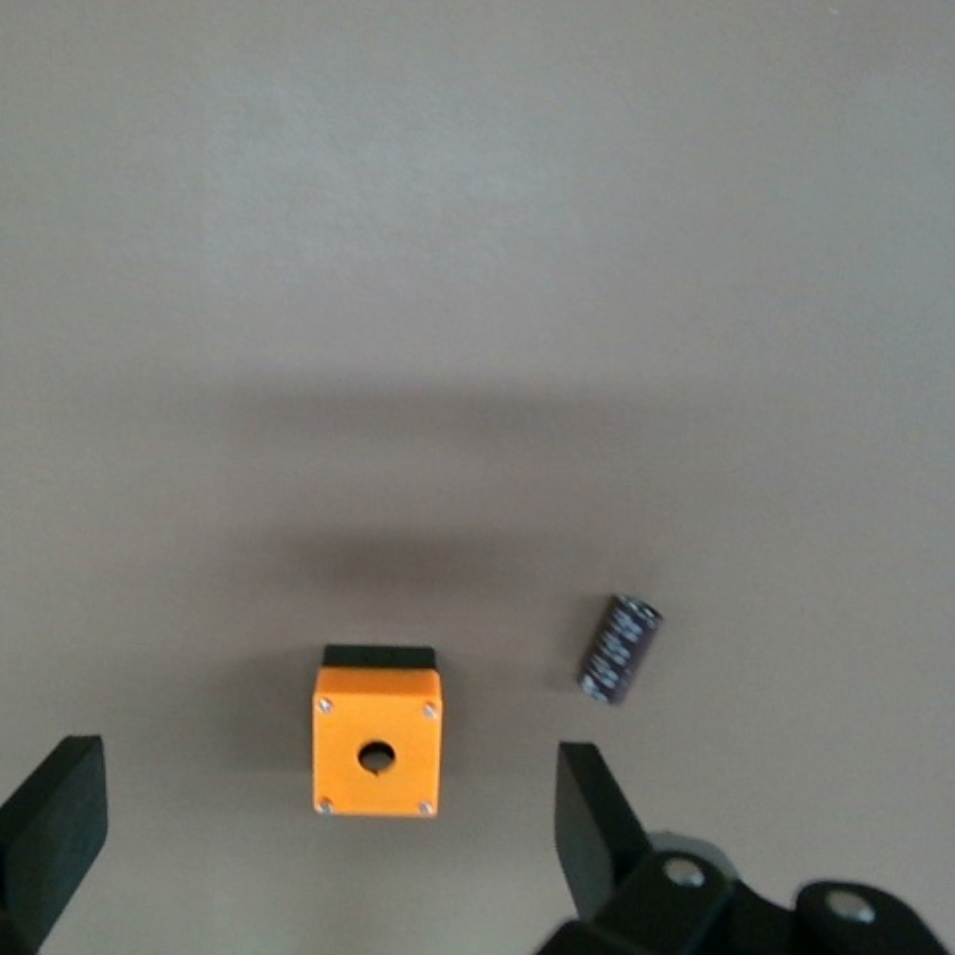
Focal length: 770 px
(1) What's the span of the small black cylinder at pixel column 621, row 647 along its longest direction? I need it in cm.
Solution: Looks like 6.5 cm.
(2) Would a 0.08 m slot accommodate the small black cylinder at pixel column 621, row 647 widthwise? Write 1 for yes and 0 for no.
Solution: 1
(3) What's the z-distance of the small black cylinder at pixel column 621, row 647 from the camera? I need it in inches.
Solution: 18.3 in from the camera.
